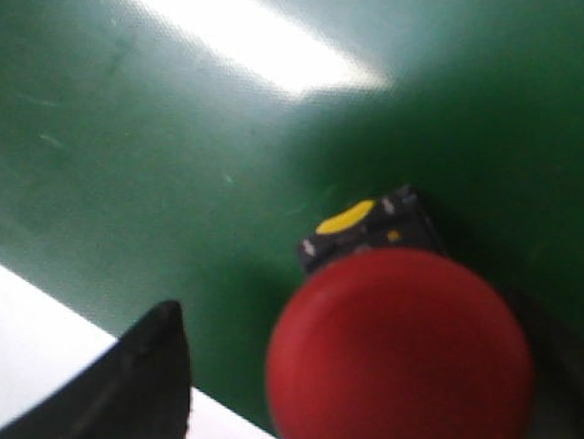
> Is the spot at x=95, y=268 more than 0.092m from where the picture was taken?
yep
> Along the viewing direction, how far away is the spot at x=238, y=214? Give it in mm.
Close to 168mm.
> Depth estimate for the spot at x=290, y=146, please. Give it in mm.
Its depth is about 163mm.
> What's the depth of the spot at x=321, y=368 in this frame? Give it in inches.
Looks like 3.5in.
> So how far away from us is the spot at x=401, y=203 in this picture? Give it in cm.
Close to 14.3cm.
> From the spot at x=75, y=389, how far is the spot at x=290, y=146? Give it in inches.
roughly 3.6in
